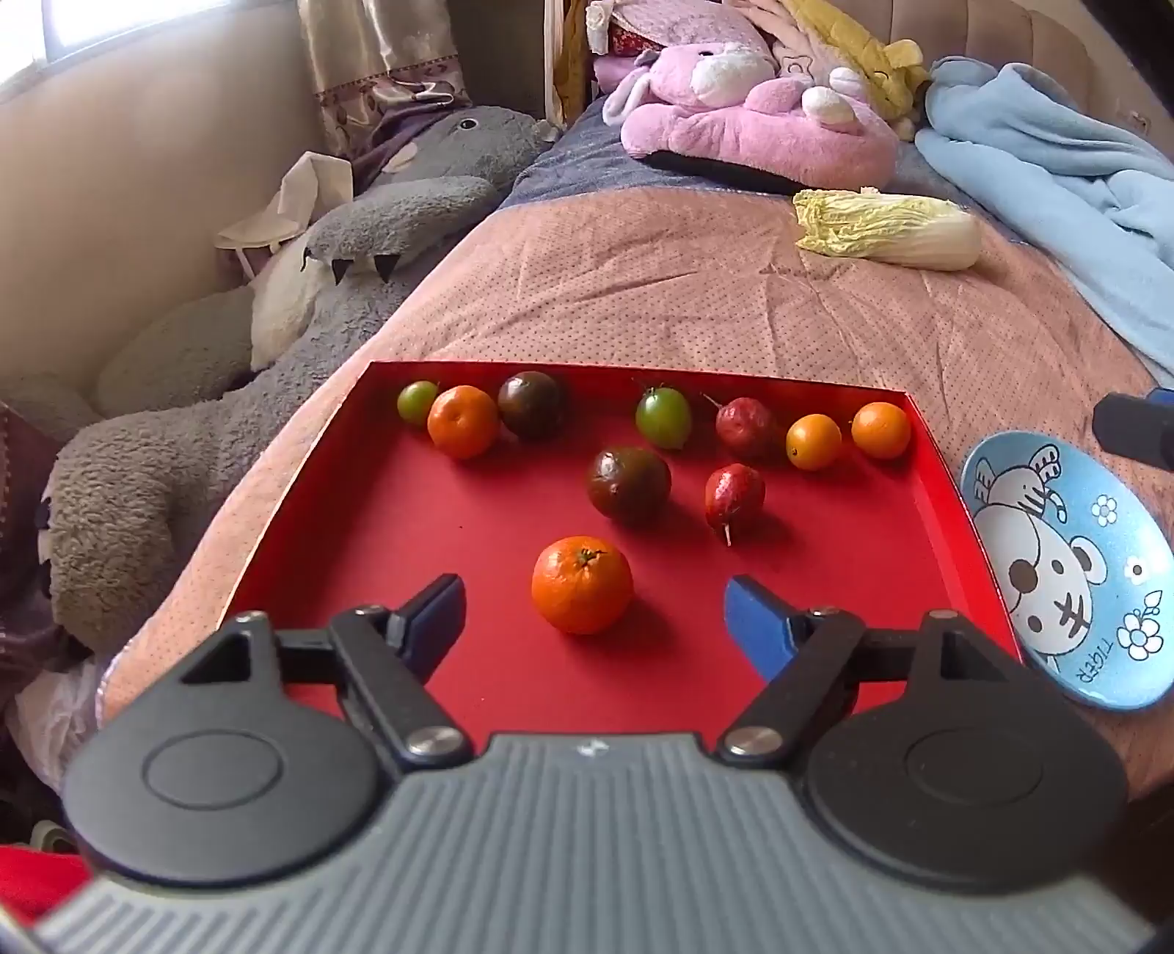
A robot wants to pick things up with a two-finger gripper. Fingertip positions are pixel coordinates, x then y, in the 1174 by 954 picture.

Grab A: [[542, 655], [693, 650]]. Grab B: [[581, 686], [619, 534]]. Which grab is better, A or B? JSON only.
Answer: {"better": "B", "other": "slips"}

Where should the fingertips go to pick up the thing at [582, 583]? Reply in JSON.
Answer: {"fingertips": [[512, 601], [656, 598]]}

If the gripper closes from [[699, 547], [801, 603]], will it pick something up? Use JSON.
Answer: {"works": false, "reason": "misses"}

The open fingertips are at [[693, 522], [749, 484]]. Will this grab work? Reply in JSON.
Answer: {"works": true}

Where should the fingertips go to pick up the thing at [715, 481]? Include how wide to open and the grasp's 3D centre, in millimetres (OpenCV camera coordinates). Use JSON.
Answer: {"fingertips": [[683, 495], [778, 525]], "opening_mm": 50, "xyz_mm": [66, 28, 264]}

